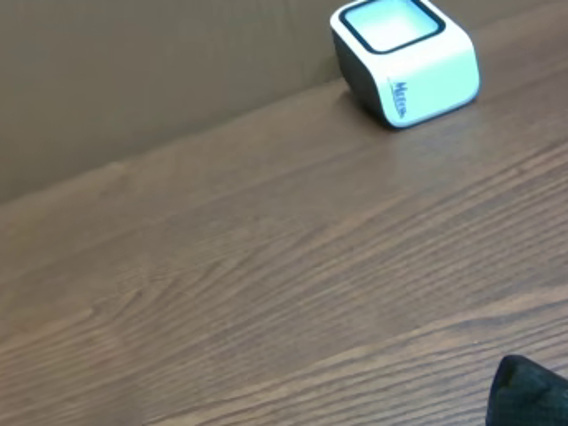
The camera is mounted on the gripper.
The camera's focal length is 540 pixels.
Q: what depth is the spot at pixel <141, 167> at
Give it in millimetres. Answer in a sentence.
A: The camera sees the spot at pixel <141, 167> at a depth of 576mm.
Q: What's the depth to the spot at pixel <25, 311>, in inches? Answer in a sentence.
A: The spot at pixel <25, 311> is at a depth of 16.1in.
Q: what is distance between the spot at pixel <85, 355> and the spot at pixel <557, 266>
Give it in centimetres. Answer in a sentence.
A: As the crow flies, the spot at pixel <85, 355> to the spot at pixel <557, 266> is 29.5cm.
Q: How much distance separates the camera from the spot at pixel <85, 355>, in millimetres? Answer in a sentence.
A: In this image, the depth of the spot at pixel <85, 355> is roughly 352mm.
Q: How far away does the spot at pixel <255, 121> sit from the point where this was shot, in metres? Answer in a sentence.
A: Along the camera's viewing axis, the spot at pixel <255, 121> is 0.595m out.
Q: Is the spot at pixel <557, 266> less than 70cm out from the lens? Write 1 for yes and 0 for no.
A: 1
